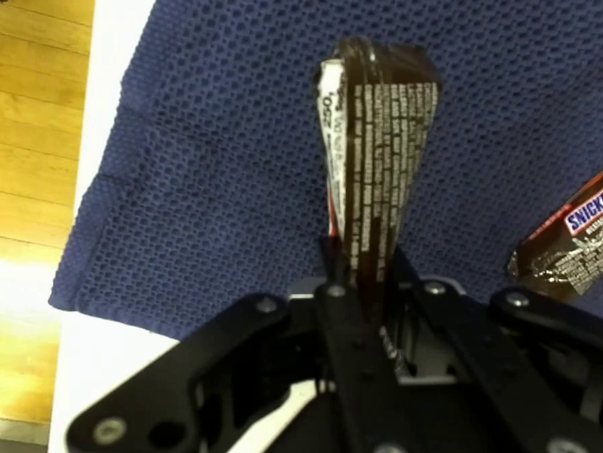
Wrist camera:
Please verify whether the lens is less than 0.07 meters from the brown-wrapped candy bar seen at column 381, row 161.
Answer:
no
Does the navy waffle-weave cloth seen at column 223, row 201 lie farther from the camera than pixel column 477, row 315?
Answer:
yes
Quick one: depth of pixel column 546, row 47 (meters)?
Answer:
Pixel column 546, row 47 sits about 0.22 meters away.
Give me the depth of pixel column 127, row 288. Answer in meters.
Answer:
I'd say 0.25 meters.
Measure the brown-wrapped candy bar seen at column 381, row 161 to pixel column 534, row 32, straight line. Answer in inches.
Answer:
About 5 inches, straight-line.
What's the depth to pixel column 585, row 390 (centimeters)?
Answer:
Roughly 11 centimeters.
